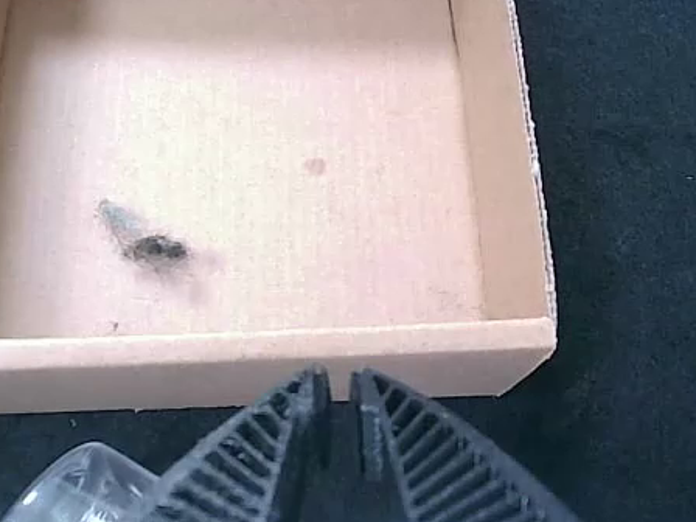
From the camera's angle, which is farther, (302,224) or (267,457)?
(302,224)

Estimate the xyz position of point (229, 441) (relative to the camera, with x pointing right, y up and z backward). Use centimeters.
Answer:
(-1.8, -2.8, -10.8)

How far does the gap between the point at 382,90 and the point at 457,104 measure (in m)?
0.025

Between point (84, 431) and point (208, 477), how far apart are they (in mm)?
108

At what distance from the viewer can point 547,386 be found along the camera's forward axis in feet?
0.655

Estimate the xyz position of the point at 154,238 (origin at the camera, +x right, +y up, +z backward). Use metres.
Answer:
(-0.057, 0.006, -0.212)

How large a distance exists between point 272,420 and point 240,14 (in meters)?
0.172

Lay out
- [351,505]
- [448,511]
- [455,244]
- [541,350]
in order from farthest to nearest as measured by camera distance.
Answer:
1. [455,244]
2. [351,505]
3. [541,350]
4. [448,511]

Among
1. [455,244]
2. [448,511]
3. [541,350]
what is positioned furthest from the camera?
[455,244]

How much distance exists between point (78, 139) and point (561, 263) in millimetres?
154

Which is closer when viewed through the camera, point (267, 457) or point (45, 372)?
point (267, 457)

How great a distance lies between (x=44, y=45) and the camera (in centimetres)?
23.9

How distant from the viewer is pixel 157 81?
0.769ft

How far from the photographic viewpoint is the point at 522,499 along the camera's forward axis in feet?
0.307

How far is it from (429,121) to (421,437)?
139 millimetres

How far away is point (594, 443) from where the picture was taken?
0.193 metres

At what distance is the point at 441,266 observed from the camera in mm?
209

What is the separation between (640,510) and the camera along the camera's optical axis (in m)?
0.186

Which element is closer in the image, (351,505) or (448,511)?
(448,511)

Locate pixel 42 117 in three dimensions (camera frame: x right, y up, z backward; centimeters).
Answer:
(-9.4, 4.4, -22.9)

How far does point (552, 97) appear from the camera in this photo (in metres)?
0.240

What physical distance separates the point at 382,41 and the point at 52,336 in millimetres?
139

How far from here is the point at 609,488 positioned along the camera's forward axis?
0.618 ft
